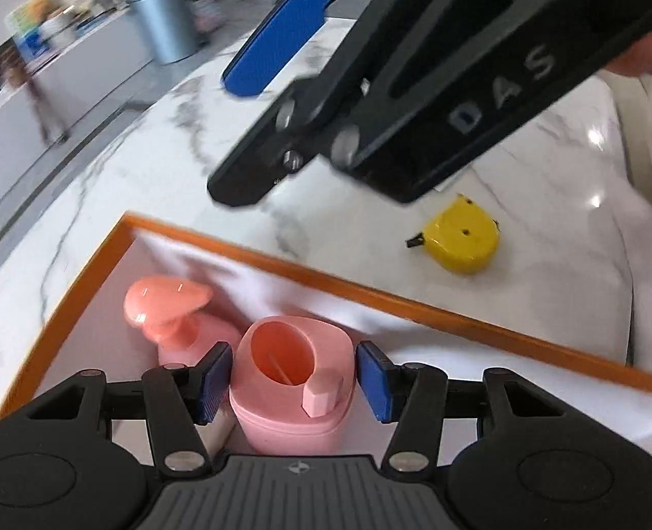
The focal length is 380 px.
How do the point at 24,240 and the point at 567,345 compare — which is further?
the point at 24,240

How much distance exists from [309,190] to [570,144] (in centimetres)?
25.4

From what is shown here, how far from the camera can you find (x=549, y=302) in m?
0.22

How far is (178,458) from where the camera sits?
0.195ft

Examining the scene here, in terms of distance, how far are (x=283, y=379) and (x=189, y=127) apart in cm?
32.9

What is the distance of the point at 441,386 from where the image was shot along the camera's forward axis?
9.2 centimetres

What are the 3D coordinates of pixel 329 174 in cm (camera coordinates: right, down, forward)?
(0.3, -7.3, 30.4)

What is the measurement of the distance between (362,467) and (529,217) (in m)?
0.26

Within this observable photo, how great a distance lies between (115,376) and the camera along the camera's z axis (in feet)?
0.60

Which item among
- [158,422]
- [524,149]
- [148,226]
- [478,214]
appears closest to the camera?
[158,422]

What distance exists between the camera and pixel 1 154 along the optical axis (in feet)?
3.33

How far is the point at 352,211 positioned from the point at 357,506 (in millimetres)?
243

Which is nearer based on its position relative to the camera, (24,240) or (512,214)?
(512,214)

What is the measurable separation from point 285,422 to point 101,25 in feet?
5.80

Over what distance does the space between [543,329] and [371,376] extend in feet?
0.49

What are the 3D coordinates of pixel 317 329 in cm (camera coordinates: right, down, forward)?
(-0.3, 2.5, 14.6)

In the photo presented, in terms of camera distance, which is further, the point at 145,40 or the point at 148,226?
the point at 145,40

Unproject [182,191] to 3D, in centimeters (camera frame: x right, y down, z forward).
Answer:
(-12.7, -6.5, 31.8)

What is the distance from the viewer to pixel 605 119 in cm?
31.6

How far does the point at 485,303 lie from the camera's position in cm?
22.6

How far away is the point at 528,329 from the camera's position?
8.36 inches

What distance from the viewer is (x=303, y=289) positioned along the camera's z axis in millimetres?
129

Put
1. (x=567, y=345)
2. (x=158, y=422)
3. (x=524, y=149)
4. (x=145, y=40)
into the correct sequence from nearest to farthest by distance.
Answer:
(x=158, y=422)
(x=567, y=345)
(x=524, y=149)
(x=145, y=40)
